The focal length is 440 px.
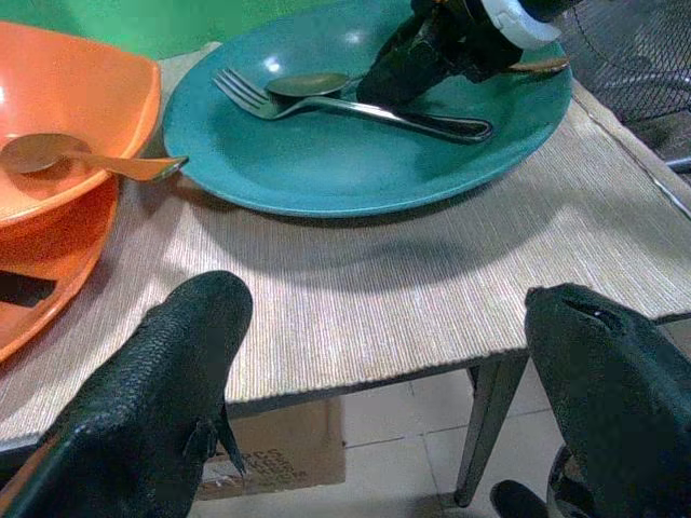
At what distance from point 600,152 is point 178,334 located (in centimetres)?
23.3

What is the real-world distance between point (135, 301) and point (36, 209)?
62mm

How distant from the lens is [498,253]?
0.20 meters

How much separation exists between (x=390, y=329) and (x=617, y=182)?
0.443 feet

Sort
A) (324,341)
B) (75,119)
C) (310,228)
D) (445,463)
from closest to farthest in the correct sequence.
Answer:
(324,341)
(310,228)
(75,119)
(445,463)

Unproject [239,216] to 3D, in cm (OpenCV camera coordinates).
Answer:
(-5.8, -2.3, 23.3)

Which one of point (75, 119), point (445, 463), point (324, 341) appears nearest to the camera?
point (324, 341)

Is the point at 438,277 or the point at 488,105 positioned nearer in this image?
the point at 438,277

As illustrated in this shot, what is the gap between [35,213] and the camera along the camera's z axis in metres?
0.16

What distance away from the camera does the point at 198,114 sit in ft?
0.85

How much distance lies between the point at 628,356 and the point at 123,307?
0.21 metres

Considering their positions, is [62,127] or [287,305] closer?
[287,305]

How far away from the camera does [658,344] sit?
0.07m

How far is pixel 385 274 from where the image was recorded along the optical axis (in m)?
0.20

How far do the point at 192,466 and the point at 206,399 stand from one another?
11 millimetres

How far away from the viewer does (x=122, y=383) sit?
2.39 inches

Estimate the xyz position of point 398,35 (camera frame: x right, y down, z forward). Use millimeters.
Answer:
(27, -121, 236)

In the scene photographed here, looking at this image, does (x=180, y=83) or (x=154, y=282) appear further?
(x=180, y=83)

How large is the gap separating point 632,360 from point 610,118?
0.23 metres

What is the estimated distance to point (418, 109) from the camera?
263mm

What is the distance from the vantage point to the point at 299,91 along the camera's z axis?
283mm

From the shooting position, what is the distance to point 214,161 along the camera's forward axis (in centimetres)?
23.1

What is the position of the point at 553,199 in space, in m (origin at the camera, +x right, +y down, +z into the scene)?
(0.099, -0.030, 0.212)
